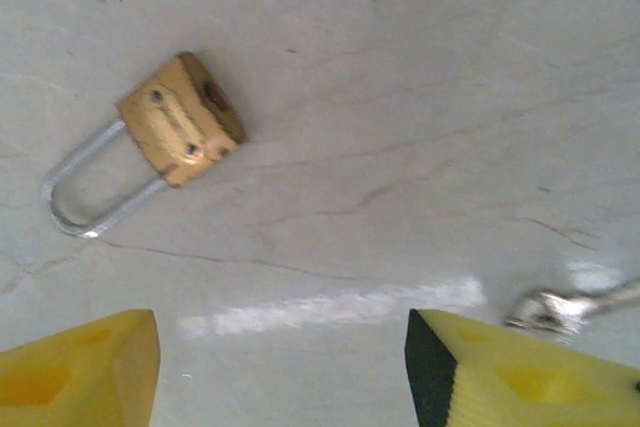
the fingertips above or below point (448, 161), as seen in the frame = Below.
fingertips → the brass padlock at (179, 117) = 0.064m.
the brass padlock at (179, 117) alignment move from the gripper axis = 0.027m left and 0.023m up.
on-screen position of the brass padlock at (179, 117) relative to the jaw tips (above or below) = Above.
